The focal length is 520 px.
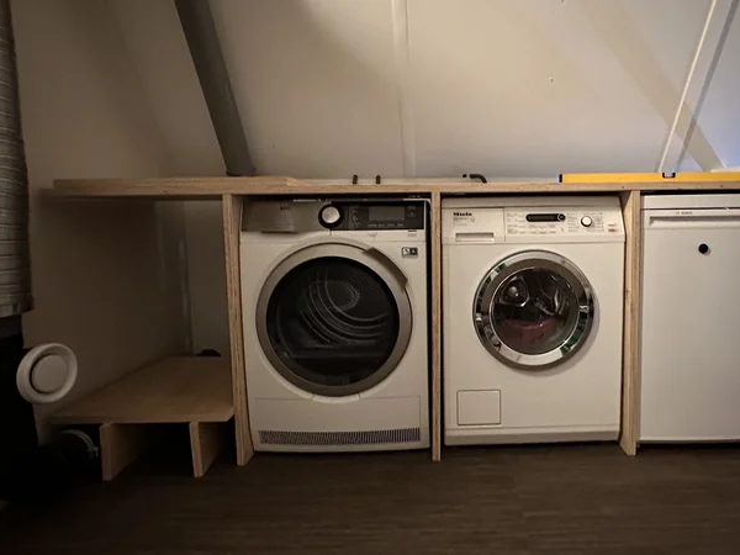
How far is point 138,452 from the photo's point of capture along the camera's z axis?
6.16ft

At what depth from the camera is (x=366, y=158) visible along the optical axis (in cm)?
248

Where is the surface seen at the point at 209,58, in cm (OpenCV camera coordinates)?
(-63, -86, 208)

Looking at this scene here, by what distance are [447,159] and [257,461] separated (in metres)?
1.56

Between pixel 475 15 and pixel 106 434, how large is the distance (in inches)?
77.1

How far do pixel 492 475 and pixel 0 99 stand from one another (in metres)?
1.72

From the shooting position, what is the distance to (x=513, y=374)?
177cm

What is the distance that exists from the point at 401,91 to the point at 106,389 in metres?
1.65

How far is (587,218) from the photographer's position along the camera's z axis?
173cm

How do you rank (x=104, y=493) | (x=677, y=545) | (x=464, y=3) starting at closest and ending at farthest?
1. (x=677, y=545)
2. (x=104, y=493)
3. (x=464, y=3)

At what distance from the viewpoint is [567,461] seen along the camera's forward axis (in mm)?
1720

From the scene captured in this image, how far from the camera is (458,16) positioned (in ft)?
6.48

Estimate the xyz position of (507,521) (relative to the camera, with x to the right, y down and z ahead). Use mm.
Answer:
(371, 656, 1396)

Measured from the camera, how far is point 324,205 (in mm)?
1750

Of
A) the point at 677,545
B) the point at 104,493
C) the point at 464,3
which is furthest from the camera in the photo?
the point at 464,3

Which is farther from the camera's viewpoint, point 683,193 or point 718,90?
point 718,90

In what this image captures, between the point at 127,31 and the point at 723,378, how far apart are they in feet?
8.37

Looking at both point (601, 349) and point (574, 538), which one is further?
point (601, 349)

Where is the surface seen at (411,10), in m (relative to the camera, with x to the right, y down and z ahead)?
(0.16, -1.01, 1.97)

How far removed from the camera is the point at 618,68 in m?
2.11

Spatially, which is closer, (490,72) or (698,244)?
(698,244)

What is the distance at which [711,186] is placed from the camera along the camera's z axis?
5.38 ft

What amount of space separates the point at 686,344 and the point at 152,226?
2.20 meters
